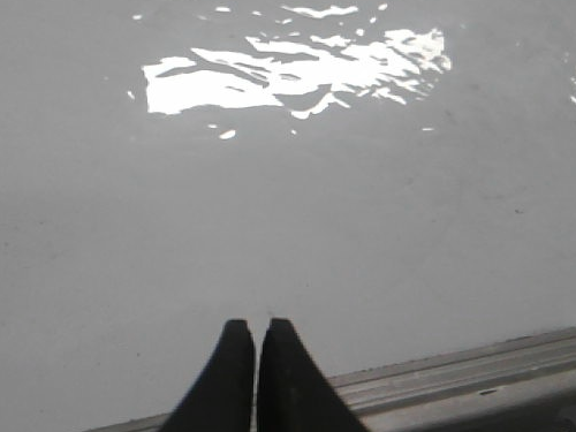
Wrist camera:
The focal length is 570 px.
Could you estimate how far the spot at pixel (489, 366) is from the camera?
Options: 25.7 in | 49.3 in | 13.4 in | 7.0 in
7.0 in

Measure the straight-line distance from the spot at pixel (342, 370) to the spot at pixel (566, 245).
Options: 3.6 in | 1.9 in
3.6 in

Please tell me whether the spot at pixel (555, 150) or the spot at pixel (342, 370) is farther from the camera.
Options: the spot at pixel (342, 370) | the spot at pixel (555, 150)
the spot at pixel (555, 150)

